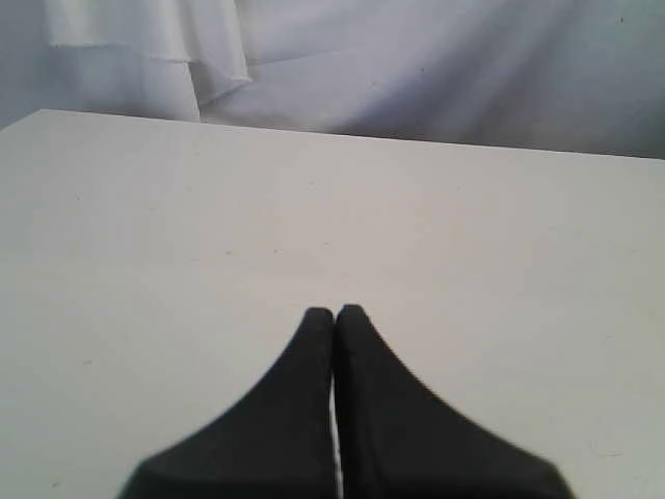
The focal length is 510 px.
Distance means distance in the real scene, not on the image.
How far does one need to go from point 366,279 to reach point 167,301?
16.4 centimetres

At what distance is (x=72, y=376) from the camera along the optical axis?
344 mm

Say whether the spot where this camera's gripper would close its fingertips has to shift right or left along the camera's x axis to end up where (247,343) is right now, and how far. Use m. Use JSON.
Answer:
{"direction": "left", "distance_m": 0.062}

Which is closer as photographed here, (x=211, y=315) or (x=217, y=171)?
(x=211, y=315)

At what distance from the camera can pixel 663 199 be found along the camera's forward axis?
570 millimetres

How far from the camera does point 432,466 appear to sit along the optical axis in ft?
0.184

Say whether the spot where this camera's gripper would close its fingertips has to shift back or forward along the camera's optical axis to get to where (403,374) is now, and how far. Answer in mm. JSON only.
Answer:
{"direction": "back", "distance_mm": 34}

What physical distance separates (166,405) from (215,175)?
1.072 feet

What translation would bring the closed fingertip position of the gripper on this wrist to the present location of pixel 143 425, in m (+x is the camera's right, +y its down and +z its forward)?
(-0.115, 0.089, 0.194)

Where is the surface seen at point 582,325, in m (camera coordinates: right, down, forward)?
(0.193, 0.076, 0.395)

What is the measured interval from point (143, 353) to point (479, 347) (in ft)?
0.787

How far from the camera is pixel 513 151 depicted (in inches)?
26.72

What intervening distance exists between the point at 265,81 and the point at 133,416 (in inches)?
26.35

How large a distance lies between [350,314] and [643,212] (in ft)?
1.776

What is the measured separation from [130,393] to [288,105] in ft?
2.104

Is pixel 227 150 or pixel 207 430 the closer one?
pixel 207 430

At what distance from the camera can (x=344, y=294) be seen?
422 mm

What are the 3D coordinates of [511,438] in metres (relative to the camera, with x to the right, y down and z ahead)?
(0.109, 0.128, 0.312)

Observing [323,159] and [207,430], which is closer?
[207,430]

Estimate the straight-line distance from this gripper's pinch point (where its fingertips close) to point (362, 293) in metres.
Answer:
0.304

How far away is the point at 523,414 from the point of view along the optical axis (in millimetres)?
326

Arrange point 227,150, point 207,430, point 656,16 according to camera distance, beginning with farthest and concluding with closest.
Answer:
1. point 656,16
2. point 227,150
3. point 207,430

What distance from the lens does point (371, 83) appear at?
0.835 metres

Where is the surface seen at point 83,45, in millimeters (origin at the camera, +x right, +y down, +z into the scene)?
(-389, -285, 813)

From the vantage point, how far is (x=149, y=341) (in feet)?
1.224

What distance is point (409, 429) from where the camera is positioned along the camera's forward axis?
2.64 inches

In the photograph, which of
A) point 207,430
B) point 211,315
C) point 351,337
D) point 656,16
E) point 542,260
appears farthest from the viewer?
point 656,16
